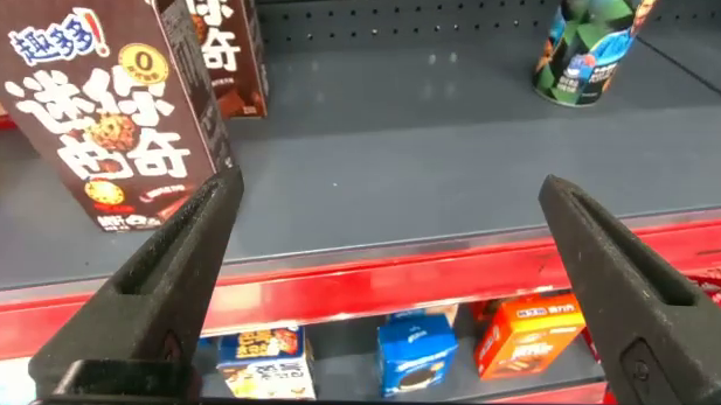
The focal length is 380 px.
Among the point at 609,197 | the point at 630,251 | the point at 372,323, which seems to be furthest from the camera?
the point at 372,323

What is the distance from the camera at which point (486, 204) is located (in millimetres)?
273

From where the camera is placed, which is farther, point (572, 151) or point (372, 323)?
point (372, 323)

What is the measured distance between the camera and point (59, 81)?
178 mm

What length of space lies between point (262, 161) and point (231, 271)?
0.343ft

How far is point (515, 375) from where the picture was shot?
578 millimetres

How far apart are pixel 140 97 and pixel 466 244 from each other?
0.653ft

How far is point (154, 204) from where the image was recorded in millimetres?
237

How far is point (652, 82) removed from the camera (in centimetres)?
40.1

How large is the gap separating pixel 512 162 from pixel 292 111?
0.20 m

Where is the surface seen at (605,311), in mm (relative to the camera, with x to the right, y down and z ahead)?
(59, 26, 91)

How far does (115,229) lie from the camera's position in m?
0.25

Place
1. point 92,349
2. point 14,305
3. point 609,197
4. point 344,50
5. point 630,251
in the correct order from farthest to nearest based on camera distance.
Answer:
point 344,50 → point 609,197 → point 14,305 → point 630,251 → point 92,349

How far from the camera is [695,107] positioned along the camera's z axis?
14.47 inches

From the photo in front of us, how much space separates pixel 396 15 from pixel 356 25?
0.150 feet

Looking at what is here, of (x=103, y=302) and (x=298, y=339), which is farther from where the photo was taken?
(x=298, y=339)

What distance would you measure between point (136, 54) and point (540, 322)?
1.624ft

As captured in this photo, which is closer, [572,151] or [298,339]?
[572,151]

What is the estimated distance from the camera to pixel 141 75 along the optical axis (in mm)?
180

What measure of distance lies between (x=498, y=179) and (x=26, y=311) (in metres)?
0.31

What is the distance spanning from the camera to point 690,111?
14.35 inches

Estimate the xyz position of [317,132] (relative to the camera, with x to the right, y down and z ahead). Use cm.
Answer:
(-3.7, -6.0, 32.7)

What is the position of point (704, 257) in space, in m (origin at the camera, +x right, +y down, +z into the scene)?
(0.246, 0.039, 0.270)
